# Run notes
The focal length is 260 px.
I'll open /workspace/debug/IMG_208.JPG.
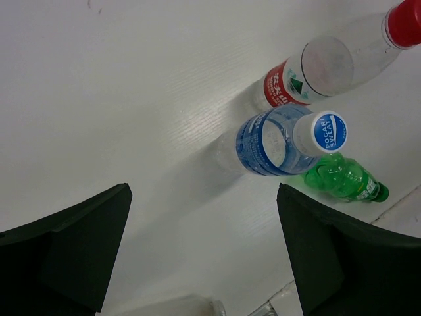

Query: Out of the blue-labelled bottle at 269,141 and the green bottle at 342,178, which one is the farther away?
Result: green bottle
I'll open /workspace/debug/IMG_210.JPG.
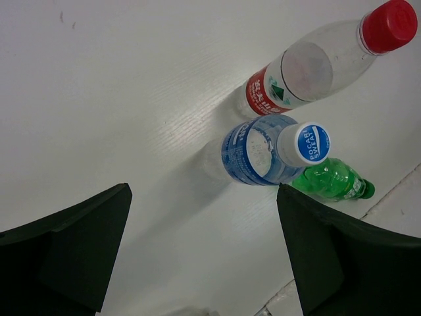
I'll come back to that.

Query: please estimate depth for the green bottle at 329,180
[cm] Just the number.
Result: 34.6
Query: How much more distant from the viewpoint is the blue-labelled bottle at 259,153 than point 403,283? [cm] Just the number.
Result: 14.7
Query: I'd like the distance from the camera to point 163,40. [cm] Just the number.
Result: 35.5
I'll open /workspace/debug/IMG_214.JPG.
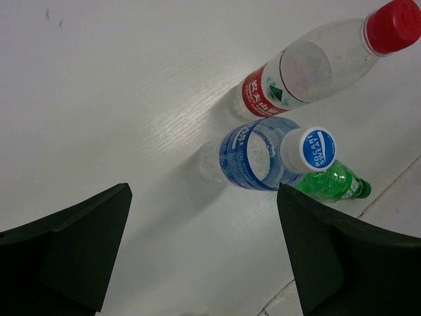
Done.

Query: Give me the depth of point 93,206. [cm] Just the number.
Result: 10.7
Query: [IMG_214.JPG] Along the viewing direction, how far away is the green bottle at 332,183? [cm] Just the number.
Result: 34.5
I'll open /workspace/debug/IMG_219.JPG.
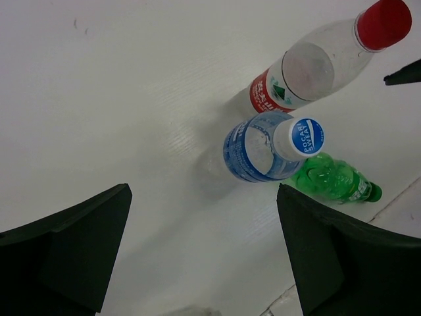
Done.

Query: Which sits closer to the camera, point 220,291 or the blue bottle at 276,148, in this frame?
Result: blue bottle at 276,148
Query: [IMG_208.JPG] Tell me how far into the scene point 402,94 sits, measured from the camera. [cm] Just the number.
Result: 44.1
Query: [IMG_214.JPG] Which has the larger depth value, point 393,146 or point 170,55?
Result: point 393,146
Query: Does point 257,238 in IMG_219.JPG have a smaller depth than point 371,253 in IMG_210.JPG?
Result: No.
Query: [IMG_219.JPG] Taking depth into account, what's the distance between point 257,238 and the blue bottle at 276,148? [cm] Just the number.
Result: 22.4
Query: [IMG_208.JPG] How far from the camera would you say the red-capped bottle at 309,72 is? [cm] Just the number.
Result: 25.5
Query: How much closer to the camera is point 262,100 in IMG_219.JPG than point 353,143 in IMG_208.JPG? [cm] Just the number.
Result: 9.0
